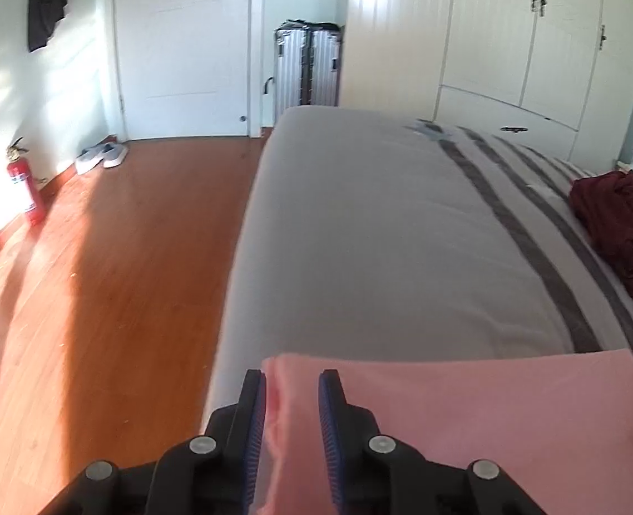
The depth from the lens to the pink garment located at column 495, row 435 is 0.15 metres.
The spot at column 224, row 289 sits 0.90 metres from the camera.
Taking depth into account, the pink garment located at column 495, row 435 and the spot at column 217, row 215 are 1.16 metres apart.
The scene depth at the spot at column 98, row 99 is 1.53 metres.
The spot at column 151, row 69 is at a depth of 1.56 metres.
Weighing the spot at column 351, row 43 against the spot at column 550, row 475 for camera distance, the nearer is the spot at column 550, row 475.
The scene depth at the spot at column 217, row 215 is 1.19 metres.
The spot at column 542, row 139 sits 1.28 metres from the camera.
